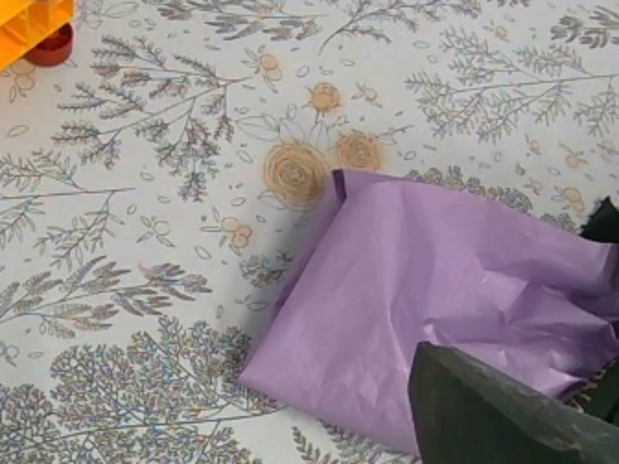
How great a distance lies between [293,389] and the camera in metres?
0.362

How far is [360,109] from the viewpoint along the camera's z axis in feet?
1.548

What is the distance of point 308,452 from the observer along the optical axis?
38.0 cm

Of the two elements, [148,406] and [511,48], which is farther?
[511,48]

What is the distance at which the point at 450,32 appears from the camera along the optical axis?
1.717 ft

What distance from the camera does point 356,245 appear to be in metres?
0.374

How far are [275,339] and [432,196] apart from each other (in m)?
0.108

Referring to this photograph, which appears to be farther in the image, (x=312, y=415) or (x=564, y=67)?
(x=564, y=67)

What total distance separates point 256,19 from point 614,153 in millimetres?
244

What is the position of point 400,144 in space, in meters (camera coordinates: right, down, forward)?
(0.050, -0.050, 0.474)

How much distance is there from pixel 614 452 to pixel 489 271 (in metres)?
0.319

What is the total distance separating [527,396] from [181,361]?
0.275 m

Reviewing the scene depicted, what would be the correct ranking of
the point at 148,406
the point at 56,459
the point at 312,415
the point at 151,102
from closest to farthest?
the point at 56,459 < the point at 148,406 < the point at 312,415 < the point at 151,102

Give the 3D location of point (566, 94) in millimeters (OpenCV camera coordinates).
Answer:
(162, -87, 539)

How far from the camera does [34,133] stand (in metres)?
0.389

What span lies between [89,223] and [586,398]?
9.77 inches

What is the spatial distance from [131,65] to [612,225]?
11.07 inches

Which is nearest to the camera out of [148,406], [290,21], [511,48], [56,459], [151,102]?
[56,459]

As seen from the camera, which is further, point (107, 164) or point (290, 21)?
point (290, 21)

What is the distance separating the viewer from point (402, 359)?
1.211 feet

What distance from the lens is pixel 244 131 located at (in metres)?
0.436

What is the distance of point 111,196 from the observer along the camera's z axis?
0.393 meters

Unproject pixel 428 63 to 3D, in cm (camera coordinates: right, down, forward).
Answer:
(7.0, -10.3, 50.6)
